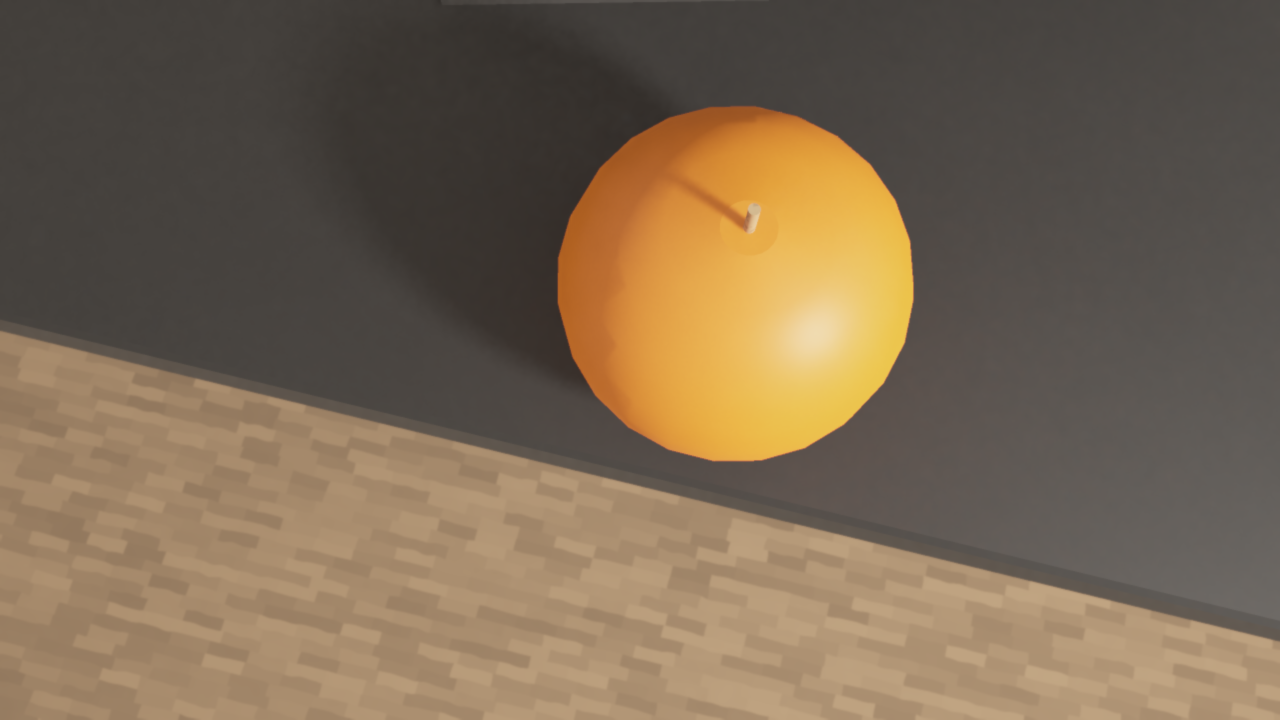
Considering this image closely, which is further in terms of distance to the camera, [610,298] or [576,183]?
[576,183]

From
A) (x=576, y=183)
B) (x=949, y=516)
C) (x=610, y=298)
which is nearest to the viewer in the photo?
(x=610, y=298)

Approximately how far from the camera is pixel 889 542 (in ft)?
0.98

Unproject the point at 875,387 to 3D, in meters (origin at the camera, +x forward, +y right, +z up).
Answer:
(0.243, 0.054, -0.006)

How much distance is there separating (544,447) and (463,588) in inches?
37.91

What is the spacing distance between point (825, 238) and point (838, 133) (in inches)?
3.86

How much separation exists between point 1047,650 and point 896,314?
1.09 meters

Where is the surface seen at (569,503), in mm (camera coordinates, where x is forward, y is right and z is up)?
(1228, -81, -165)

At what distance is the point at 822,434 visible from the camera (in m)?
0.24

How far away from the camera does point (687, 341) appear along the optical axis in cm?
22.0

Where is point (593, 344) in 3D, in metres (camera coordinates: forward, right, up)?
(0.235, -0.010, 0.003)

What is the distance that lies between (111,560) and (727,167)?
1196mm

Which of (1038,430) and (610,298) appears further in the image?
(1038,430)

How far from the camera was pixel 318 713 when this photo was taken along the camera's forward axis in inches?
46.21

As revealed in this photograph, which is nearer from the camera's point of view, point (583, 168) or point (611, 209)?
point (611, 209)

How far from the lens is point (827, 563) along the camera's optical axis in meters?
1.21

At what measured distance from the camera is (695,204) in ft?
0.73

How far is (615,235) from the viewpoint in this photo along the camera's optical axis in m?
0.23

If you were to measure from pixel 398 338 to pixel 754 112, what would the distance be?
11.8 cm

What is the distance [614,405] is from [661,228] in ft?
0.15

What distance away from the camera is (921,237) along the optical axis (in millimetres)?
301

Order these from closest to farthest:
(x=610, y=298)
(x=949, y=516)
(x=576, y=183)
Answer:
(x=610, y=298) → (x=949, y=516) → (x=576, y=183)

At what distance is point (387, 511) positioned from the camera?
4.022 ft
